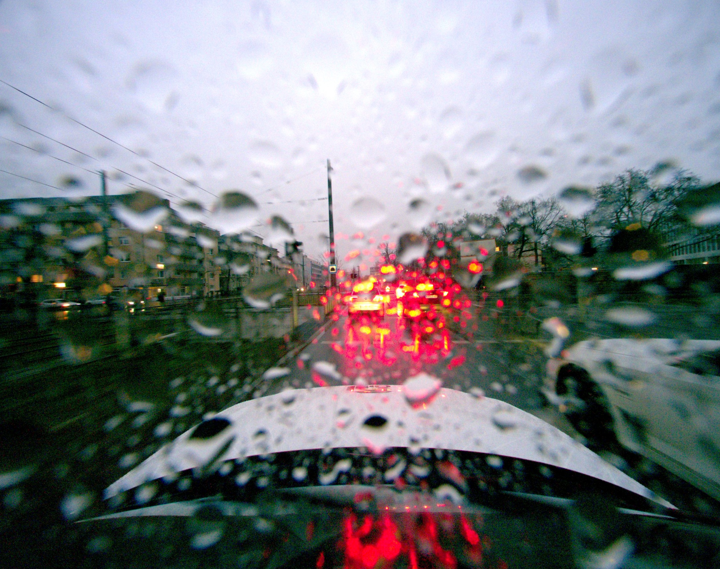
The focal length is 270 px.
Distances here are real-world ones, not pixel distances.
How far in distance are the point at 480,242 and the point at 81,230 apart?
67361 millimetres

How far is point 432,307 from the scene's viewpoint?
1130 centimetres

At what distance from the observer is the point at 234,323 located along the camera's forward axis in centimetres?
695

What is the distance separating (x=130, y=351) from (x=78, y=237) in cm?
5848

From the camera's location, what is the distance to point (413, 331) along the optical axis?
11423 millimetres

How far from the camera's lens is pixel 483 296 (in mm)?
33116

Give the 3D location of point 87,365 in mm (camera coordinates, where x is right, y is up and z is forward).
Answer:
(-5523, -1615, 5367)

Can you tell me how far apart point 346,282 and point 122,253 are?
155 feet

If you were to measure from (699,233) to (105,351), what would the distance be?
6784 centimetres

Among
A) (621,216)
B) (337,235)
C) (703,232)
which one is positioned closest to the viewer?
(337,235)

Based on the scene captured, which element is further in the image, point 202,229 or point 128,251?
point 202,229

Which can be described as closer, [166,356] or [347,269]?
[166,356]

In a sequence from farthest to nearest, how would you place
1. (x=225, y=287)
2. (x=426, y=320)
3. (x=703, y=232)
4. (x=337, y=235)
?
(x=225, y=287)
(x=703, y=232)
(x=337, y=235)
(x=426, y=320)

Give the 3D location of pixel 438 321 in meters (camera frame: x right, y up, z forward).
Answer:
(3.05, -1.56, 11.17)

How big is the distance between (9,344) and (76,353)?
4492 millimetres

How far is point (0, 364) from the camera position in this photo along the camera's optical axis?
5863 mm

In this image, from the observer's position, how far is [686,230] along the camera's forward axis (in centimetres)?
4018

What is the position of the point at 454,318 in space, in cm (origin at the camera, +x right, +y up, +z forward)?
(355, -138, 1066)

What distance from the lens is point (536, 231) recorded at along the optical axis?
30.4 m

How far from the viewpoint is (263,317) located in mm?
7217

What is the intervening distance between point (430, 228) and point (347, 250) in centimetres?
5470

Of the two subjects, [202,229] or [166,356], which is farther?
[202,229]

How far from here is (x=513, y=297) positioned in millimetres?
31486
